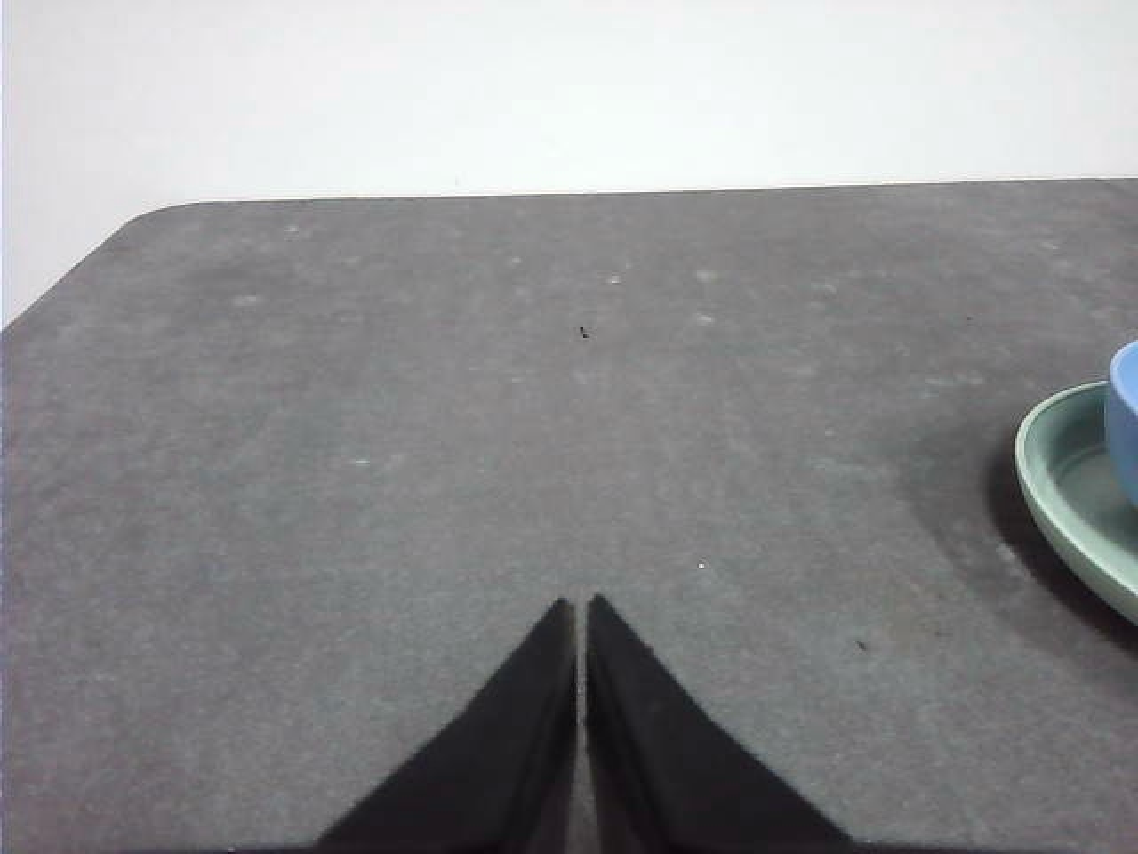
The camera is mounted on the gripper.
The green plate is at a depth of 14 inches.
